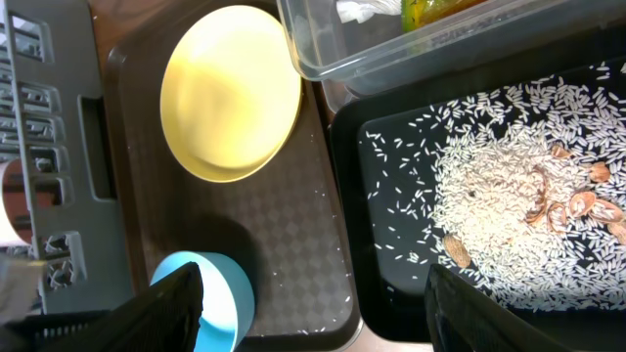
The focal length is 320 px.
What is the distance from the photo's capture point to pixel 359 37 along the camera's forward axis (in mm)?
278

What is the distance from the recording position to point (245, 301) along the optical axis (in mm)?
322

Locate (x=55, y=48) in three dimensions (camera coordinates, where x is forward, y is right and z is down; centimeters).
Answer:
(42.3, -34.3, -17.0)

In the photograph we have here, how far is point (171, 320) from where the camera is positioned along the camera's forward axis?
0.278 feet

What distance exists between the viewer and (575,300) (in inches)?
8.59

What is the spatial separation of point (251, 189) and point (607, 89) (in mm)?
301

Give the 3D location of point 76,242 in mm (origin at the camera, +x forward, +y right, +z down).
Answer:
(380, -282, 83)

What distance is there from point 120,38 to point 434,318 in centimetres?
52.1

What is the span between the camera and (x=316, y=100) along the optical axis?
306 mm

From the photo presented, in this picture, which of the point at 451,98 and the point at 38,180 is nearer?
the point at 451,98

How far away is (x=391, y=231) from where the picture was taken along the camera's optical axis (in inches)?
10.81

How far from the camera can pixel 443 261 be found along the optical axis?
25.6 cm

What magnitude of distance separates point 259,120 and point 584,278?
29.7 cm

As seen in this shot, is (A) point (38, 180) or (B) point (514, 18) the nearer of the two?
(B) point (514, 18)

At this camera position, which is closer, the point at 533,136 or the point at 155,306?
the point at 155,306

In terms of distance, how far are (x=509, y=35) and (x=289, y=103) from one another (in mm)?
188

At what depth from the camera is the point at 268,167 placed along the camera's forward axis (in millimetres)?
330
